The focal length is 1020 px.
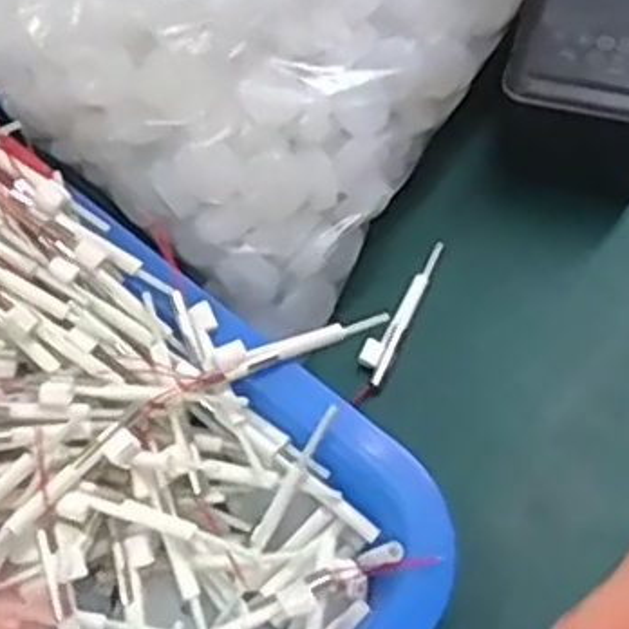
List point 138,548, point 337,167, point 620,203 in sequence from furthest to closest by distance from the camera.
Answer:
point 620,203 → point 337,167 → point 138,548

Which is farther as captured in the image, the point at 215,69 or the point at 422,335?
the point at 422,335

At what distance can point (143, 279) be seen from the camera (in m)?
0.322

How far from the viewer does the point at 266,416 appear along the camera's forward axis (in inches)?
12.32

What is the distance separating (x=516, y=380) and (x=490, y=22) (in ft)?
0.412

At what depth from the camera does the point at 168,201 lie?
33.1 cm

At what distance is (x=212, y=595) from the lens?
0.996 feet

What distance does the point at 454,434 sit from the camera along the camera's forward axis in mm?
337

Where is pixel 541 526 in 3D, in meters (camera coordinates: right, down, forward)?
(0.071, 0.065, 0.320)

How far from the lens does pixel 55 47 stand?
0.319 metres

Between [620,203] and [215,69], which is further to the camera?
[620,203]

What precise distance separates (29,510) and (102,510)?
1.9 centimetres

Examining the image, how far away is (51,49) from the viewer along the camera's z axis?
320 mm

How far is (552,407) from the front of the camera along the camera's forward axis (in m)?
0.338

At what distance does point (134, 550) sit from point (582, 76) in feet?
0.676

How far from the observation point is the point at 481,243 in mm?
363

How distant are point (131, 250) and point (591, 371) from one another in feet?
0.513

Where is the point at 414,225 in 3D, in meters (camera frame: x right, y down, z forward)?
(0.037, -0.033, 0.364)

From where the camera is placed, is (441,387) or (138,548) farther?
(441,387)

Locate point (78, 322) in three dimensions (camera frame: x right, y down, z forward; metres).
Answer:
(-0.069, 0.001, 0.310)

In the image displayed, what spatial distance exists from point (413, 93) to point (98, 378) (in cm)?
13.4

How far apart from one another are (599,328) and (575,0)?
0.119 metres

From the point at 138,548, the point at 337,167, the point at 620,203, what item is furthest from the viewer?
the point at 620,203
